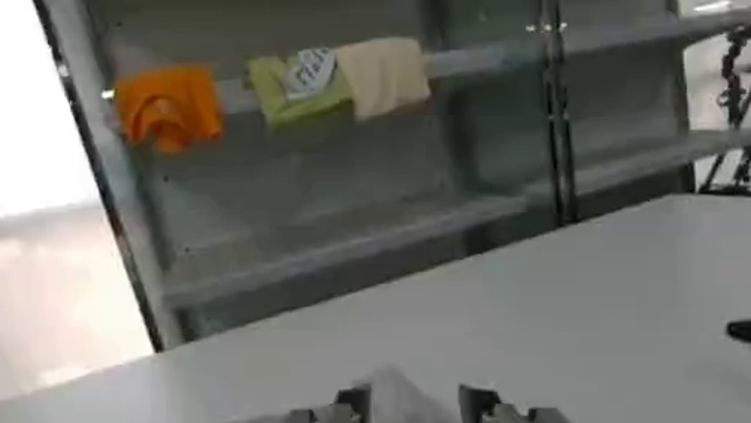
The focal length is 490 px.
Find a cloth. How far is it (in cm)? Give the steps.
Position in the image: (167, 106)
Opposite edges: (121, 122), (216, 98)
Size in pixels = √((216 − 121)² + (122 − 98)²) = 98 px
True size ≈ 18.1 cm
Depth = focal length × true size ÷ size in pixels = 490 × 18.1 ÷ 98 = 90.5 cm
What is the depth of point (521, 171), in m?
1.296
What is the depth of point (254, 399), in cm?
38.4
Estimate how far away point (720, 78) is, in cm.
193.3
